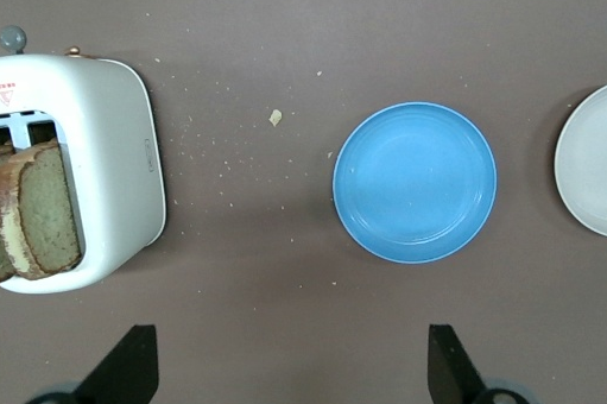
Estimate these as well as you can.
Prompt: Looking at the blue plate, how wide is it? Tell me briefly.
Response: Just about 19.5 centimeters.

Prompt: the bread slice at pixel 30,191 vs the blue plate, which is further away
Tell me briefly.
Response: It's the blue plate.

